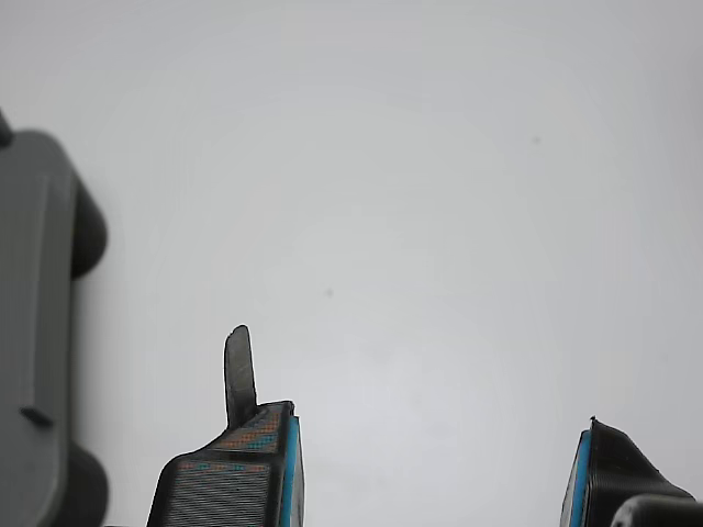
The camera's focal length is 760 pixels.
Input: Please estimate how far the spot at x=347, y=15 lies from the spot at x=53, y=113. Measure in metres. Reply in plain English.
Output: Going straight from the spot at x=347, y=15 to the spot at x=53, y=113 covers 0.167 metres.
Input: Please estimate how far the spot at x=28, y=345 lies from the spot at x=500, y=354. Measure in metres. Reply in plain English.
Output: Going straight from the spot at x=28, y=345 to the spot at x=500, y=354 covers 0.180 metres.
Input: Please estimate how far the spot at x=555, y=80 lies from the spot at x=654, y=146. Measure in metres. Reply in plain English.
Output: Going straight from the spot at x=555, y=80 to the spot at x=654, y=146 covers 0.060 metres.
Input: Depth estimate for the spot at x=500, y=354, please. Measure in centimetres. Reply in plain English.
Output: The spot at x=500, y=354 lies at roughly 29.8 centimetres from the camera.
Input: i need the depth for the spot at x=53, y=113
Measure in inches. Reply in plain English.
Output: The spot at x=53, y=113 sits 14.3 inches from the camera.
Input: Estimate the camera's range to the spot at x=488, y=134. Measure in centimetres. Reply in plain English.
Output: The spot at x=488, y=134 has a depth from the camera of 34.4 centimetres.
